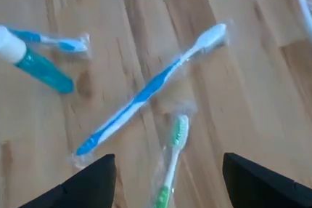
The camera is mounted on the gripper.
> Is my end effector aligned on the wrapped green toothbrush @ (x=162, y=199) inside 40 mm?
No.
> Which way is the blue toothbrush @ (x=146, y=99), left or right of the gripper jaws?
Left.
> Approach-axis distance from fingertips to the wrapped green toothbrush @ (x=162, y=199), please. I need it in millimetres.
72 mm along the approach axis.
